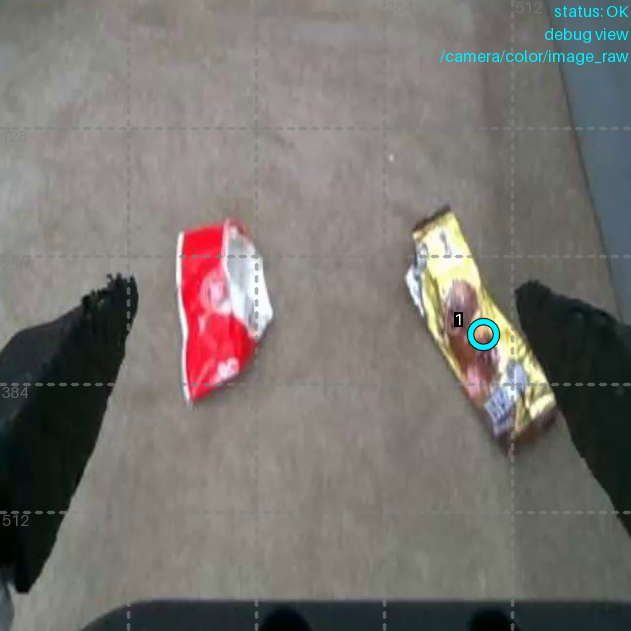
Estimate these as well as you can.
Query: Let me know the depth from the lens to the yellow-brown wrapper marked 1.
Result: The scene depth at the yellow-brown wrapper marked 1 is 19.2 in.
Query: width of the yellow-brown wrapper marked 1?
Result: Side to side, the width of the yellow-brown wrapper marked 1 is about 2.9 in.
